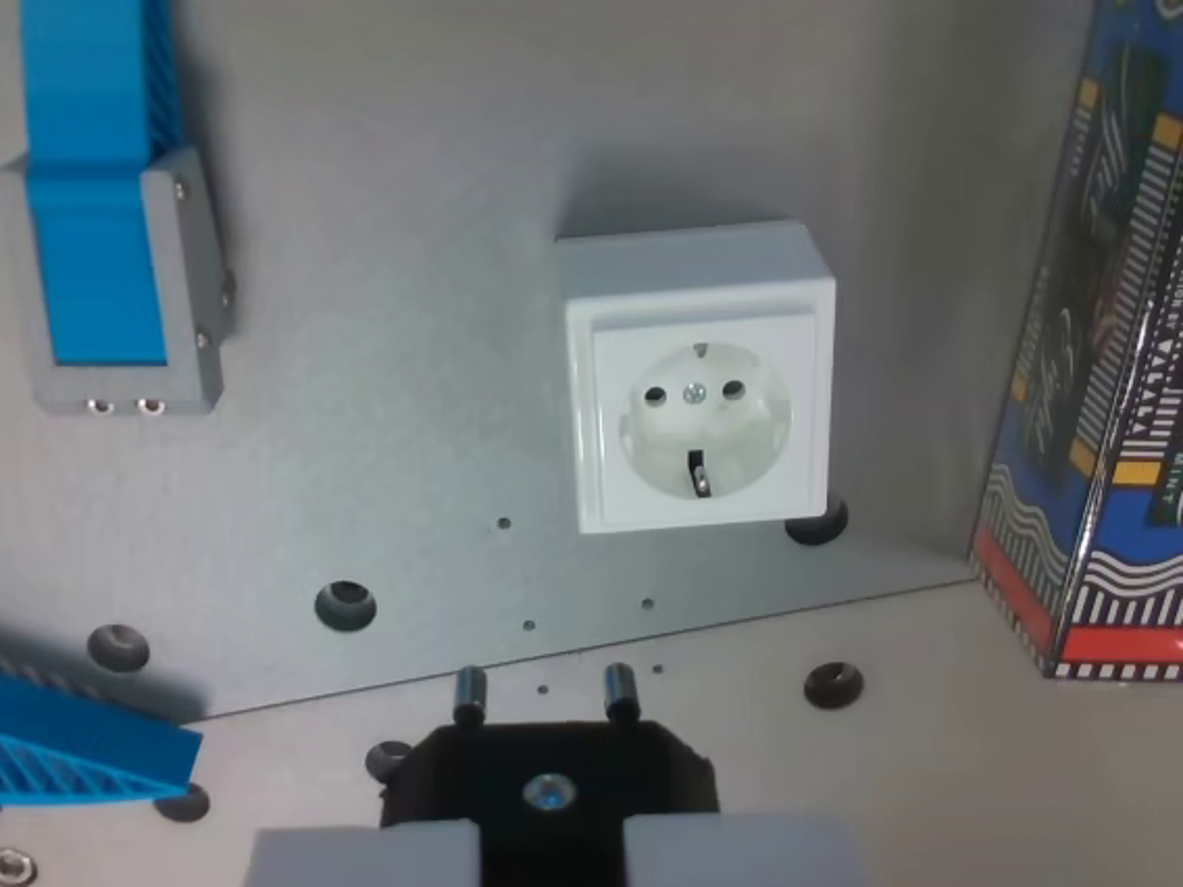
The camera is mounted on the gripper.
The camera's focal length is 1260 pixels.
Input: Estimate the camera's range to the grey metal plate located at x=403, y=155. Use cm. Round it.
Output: 31 centimetres
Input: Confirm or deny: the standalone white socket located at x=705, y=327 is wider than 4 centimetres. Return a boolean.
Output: True
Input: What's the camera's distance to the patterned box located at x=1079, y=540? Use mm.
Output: 301 millimetres
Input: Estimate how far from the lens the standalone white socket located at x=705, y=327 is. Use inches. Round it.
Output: 11 inches
